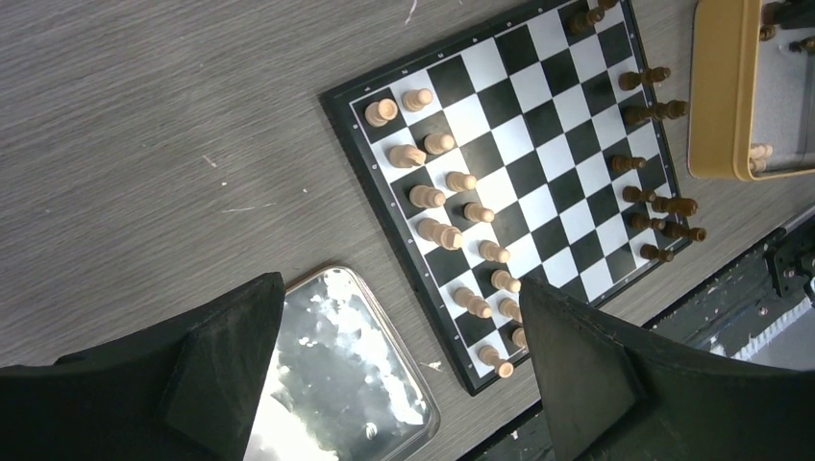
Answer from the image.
the dark brown pawn located at <649, 252> forward separation from the gripper tips along the gripper's pointing direction (mm): 159
axial distance tip to the board located at <530, 101> (mm): 220
sideways offset of the dark brown pawn located at <649, 252> from fingertips (mm; count right as positive): 238
gripper lateral delta to the board located at <530, 101> (mm; positive means right): 106
the silver tray located at <346, 408> left/right of gripper: left
